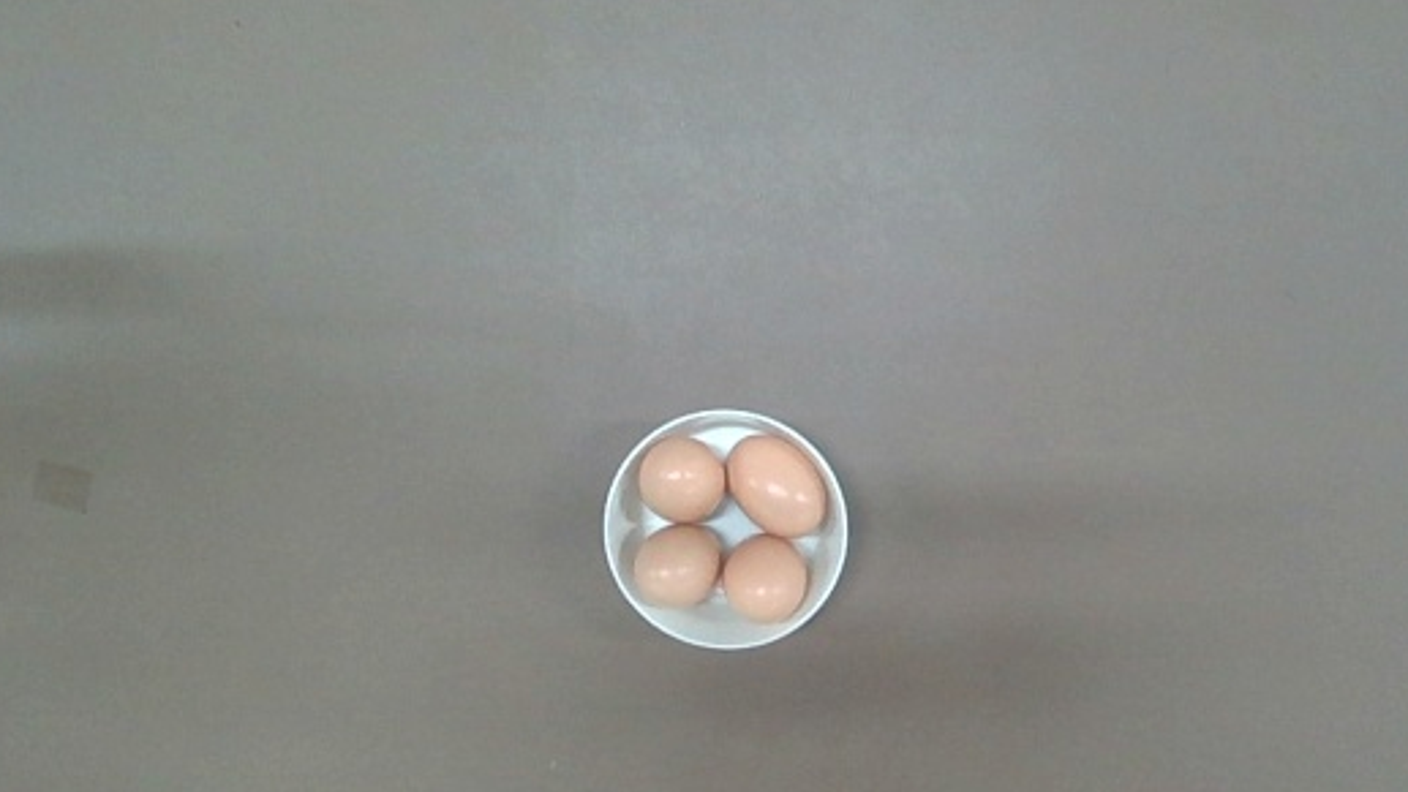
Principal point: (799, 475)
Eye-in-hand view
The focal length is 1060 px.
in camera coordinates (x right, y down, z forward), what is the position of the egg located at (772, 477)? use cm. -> (-1.3, 0.1, 51.2)
